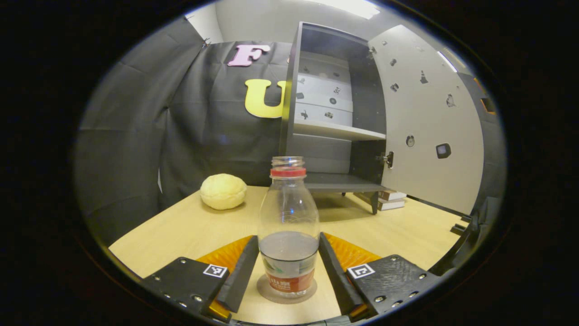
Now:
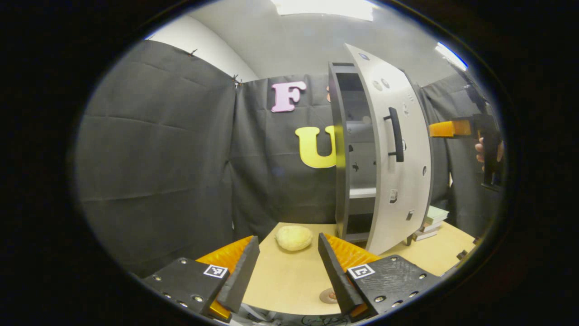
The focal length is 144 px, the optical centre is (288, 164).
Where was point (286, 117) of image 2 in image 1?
[240, 71]
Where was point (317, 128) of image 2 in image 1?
[269, 81]
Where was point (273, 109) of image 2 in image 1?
[229, 63]
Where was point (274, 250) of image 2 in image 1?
[196, 208]
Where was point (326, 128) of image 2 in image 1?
[279, 82]
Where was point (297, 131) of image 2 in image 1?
[248, 82]
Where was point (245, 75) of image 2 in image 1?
[215, 39]
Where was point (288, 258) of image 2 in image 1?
[212, 220]
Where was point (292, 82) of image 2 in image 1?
[258, 45]
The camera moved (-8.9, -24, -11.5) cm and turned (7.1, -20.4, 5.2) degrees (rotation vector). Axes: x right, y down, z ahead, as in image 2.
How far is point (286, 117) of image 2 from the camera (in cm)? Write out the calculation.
Match in image 1: (240, 71)
Lens distortion: too large to triangulate
Depth by eye ~ 112.2 cm
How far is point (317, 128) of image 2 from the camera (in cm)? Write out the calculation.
Match in image 1: (269, 81)
Lens distortion: too large to triangulate
Depth by eye ~ 104.2 cm
